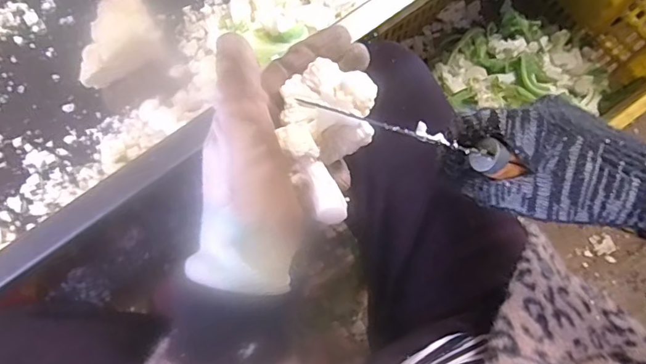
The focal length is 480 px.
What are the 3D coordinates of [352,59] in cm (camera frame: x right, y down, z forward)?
(1.9, -7.6, 30.0)

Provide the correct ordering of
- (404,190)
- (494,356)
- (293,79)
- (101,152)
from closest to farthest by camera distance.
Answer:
1. (293,79)
2. (494,356)
3. (404,190)
4. (101,152)

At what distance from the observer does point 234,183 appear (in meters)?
0.237

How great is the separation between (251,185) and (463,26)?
0.814 m

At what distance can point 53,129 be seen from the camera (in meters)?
0.453

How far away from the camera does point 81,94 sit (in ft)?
1.522

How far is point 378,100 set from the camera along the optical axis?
0.387 m

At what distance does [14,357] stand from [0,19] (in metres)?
0.334

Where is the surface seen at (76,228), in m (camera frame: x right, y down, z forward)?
(-0.194, 0.037, 0.379)

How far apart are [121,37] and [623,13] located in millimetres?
752

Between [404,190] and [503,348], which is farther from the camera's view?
[404,190]

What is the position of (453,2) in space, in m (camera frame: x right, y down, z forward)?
(0.245, -0.336, 0.904)

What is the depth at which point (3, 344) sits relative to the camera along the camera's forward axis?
0.351 meters

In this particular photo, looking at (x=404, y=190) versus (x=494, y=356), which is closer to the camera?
(x=494, y=356)

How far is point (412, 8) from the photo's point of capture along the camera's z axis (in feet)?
1.425

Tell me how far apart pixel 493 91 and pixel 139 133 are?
56.3 cm

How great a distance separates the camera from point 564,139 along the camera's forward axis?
263 mm

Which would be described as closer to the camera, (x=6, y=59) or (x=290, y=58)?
(x=290, y=58)

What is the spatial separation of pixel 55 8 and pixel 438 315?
1.582ft

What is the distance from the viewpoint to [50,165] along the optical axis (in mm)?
444

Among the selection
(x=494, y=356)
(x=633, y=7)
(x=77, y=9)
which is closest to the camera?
(x=494, y=356)

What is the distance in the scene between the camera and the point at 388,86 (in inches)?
15.40

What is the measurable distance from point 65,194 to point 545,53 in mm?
759
